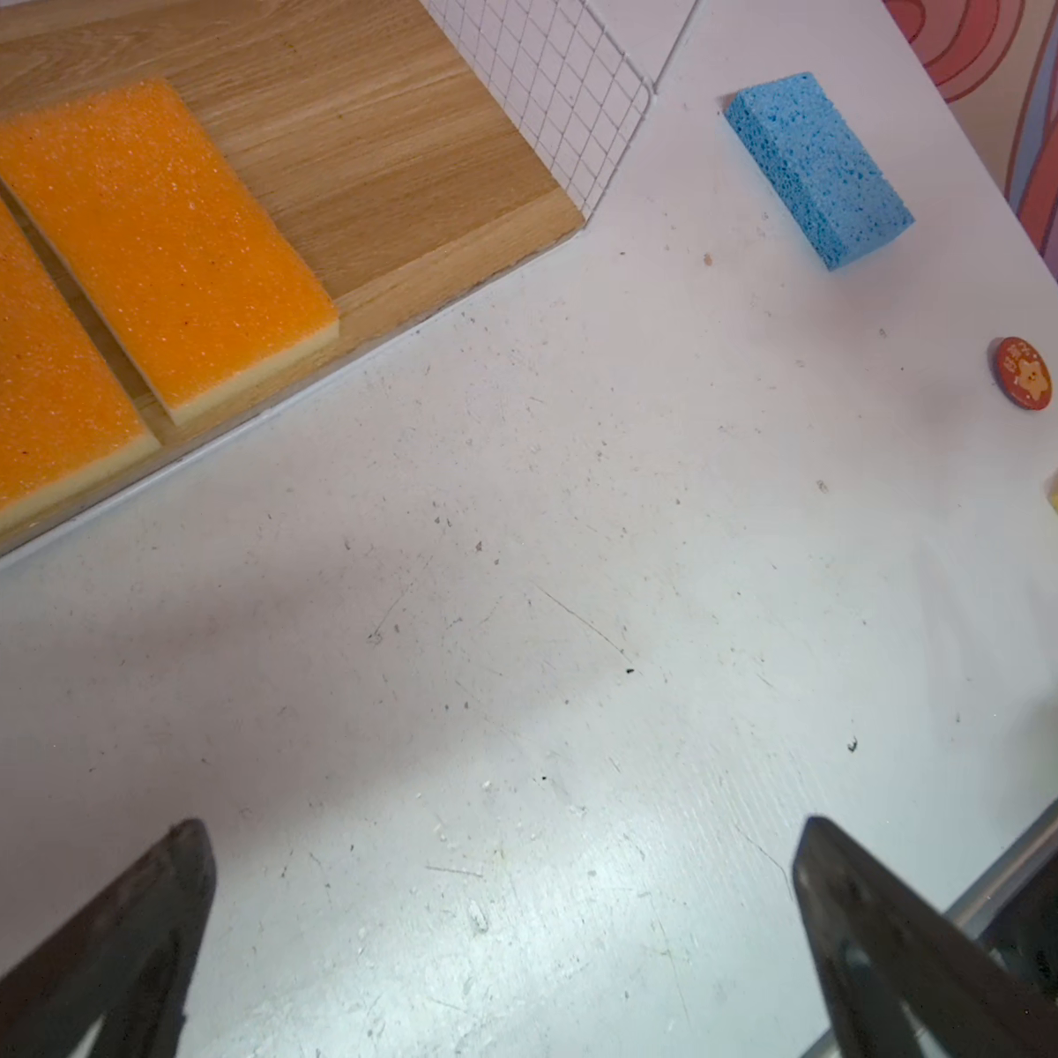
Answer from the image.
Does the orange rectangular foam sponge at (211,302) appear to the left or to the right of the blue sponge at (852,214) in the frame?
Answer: Left
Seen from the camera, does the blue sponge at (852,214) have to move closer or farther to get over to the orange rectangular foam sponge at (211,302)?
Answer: Closer
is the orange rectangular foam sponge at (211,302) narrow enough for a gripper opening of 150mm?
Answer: Yep
